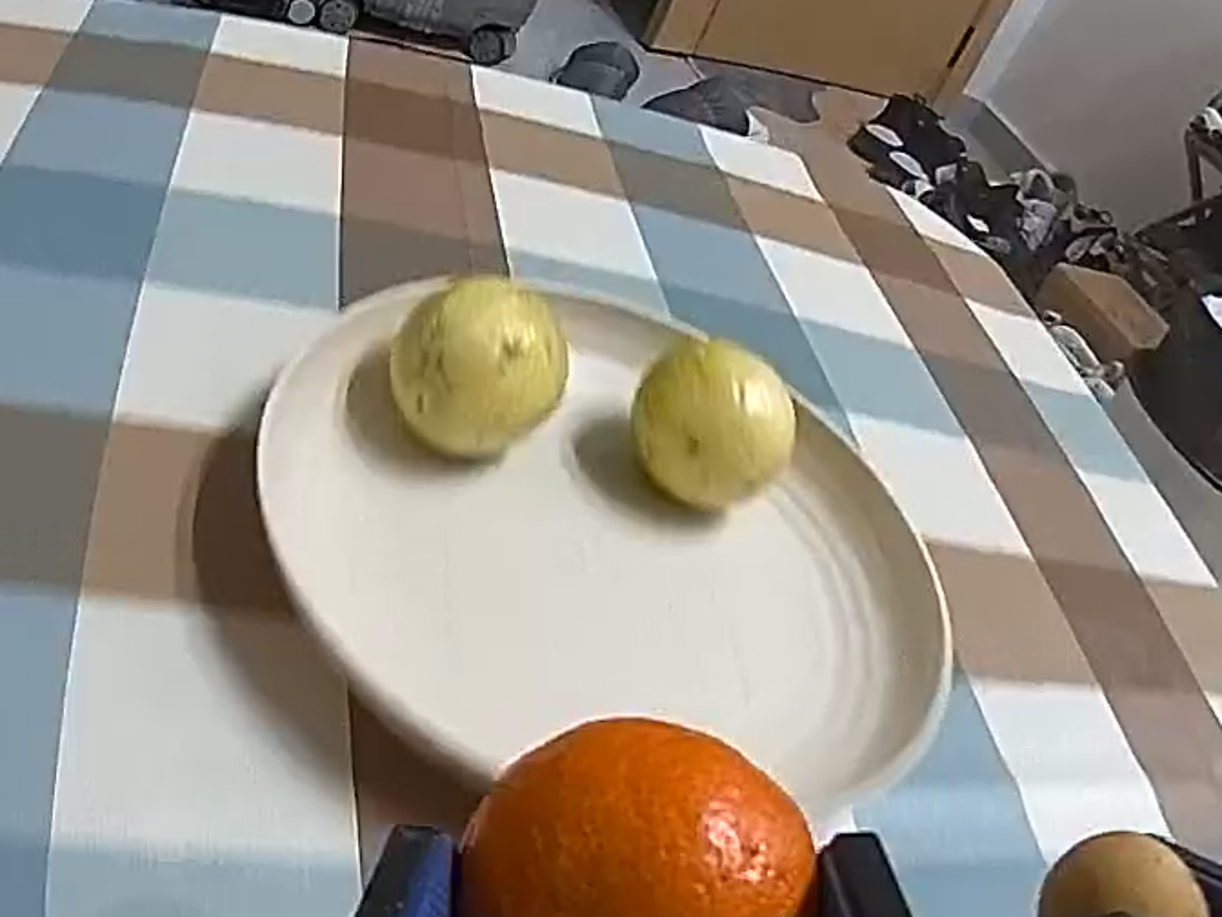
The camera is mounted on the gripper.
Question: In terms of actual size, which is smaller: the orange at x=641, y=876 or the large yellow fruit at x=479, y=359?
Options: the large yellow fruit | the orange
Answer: the orange

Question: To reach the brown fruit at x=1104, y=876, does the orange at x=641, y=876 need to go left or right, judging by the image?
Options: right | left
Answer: right

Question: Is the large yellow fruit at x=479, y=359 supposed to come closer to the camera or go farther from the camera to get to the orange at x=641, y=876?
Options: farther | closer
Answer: closer

